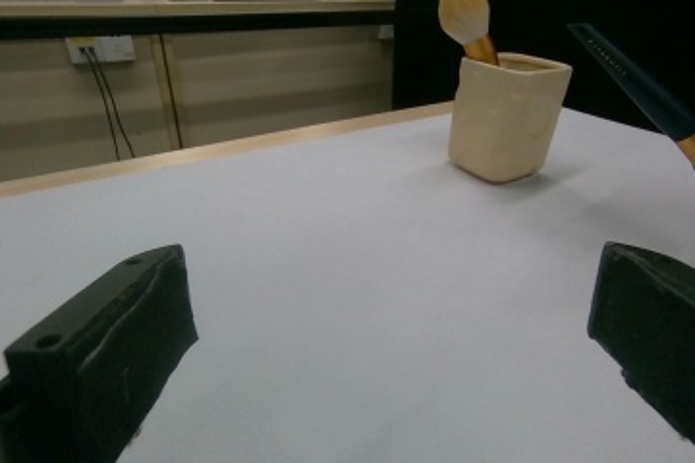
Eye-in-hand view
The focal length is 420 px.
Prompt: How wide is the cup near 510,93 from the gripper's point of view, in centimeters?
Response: 9.7

